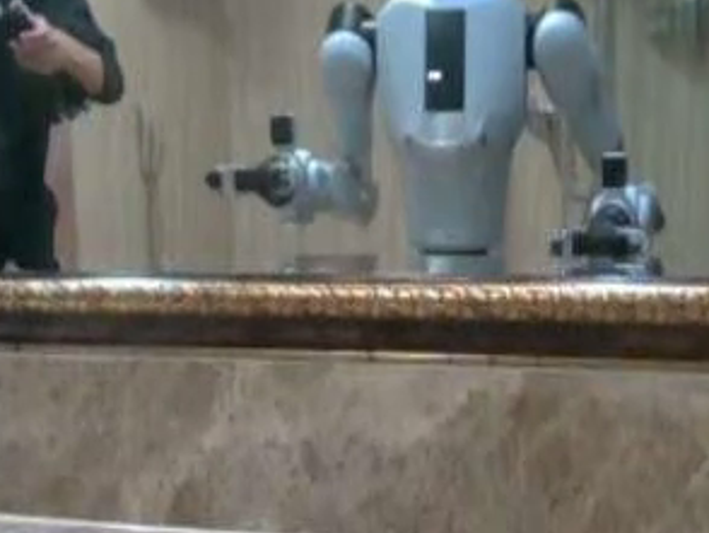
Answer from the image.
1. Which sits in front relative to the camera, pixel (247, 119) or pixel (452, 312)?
Pixel (452, 312)
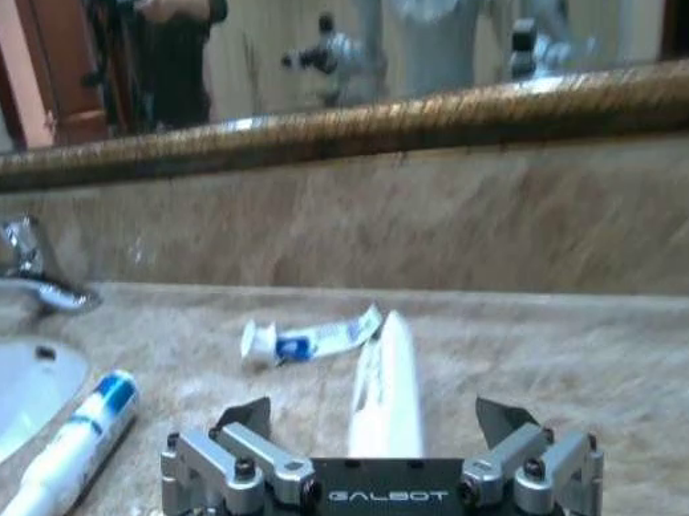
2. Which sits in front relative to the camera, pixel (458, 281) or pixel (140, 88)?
Pixel (458, 281)
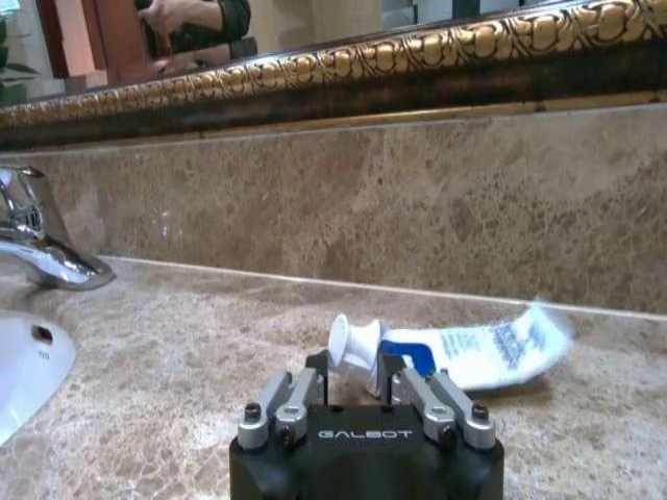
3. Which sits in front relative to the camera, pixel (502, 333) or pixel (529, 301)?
Pixel (502, 333)
